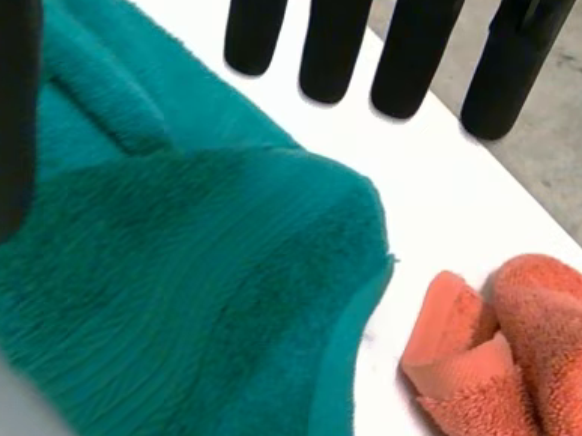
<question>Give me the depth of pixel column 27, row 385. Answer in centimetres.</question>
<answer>Roughly 16.2 cm</answer>
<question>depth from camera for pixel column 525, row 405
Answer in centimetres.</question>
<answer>Roughly 24.3 cm</answer>
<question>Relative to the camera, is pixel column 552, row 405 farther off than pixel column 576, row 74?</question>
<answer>No</answer>
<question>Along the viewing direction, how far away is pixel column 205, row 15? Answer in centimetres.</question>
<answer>Roughly 39.8 cm</answer>
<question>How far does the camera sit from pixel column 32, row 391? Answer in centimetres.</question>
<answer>Roughly 16.2 cm</answer>
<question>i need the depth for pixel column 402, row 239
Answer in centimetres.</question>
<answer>Roughly 36.4 cm</answer>
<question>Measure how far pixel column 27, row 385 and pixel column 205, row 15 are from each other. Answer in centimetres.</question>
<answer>Roughly 30.0 cm</answer>
